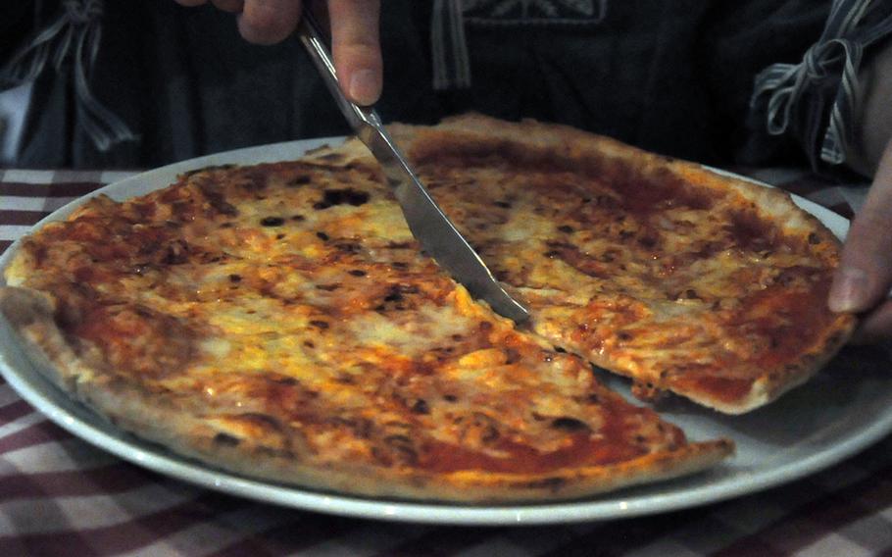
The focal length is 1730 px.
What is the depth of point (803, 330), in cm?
57.0
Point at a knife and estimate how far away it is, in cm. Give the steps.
Position in the image: (412, 191)
Opposite edges: (300, 24), (518, 321)
Apparent size = √((518 - 300)² + (321 - 24)²) = 368 px
Actual size ≈ 13.1 cm
Depth = focal length × actual size / apparent size = 1730 × 13.1 / 368 = 61.6 cm
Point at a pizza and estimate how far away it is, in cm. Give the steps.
Position in the image: (641, 258)
Opposite edges: (398, 132), (833, 352)
Apparent size = √((833 - 398)² + (352 - 132)²) = 487 px
Actual size ≈ 18.0 cm
Depth = focal length × actual size / apparent size = 1730 × 18.0 / 487 = 63.9 cm
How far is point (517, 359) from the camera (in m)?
0.559
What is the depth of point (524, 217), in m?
0.676
